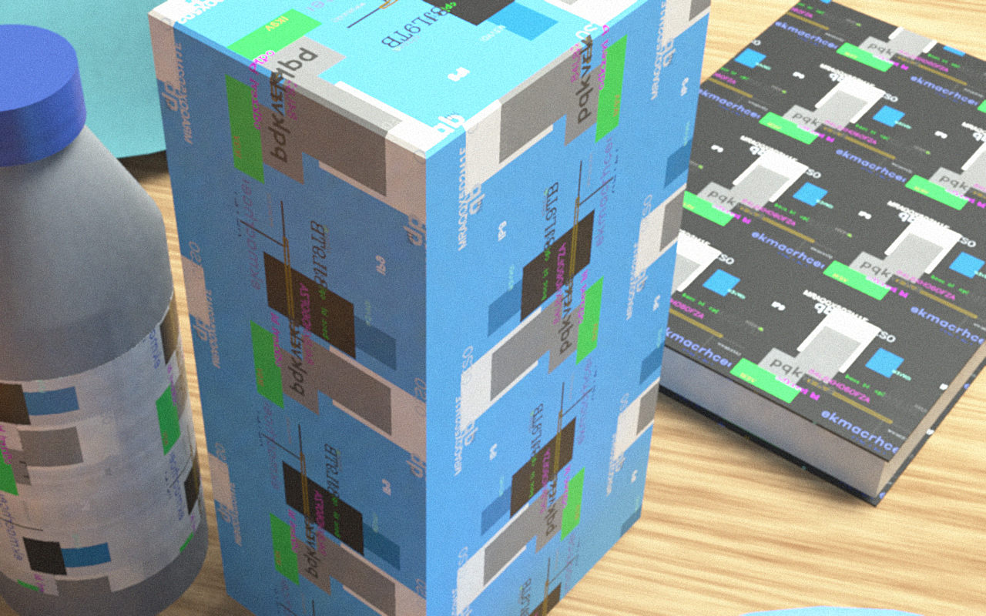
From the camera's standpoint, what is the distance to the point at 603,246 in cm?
33.3

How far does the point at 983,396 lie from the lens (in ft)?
1.53

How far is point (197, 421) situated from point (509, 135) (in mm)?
198

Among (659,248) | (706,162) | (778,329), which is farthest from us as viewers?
(706,162)

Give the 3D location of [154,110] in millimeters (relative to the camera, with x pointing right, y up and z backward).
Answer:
(-111, 65, -537)

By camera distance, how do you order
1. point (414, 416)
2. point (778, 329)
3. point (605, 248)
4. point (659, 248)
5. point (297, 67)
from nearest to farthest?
point (297, 67) < point (414, 416) < point (605, 248) < point (659, 248) < point (778, 329)

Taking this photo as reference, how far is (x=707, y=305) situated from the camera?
0.46 meters

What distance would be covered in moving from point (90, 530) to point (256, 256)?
0.10m

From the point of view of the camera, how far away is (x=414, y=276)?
0.28 meters

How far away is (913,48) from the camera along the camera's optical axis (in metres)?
0.56

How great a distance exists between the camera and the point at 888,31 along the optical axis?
22.40 inches

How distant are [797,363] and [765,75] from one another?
137 millimetres

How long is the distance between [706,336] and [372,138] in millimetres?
204

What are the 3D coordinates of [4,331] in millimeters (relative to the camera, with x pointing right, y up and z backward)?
(-98, -5, -328)

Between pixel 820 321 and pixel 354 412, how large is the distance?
18.4 cm

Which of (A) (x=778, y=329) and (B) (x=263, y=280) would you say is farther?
(A) (x=778, y=329)

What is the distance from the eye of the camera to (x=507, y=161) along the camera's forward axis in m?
0.28

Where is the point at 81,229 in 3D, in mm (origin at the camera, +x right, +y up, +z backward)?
(-83, 16, -328)

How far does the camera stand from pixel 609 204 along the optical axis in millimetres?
326

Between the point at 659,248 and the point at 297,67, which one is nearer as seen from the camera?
the point at 297,67

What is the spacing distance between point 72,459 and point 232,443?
34 mm

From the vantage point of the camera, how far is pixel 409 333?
29.2cm
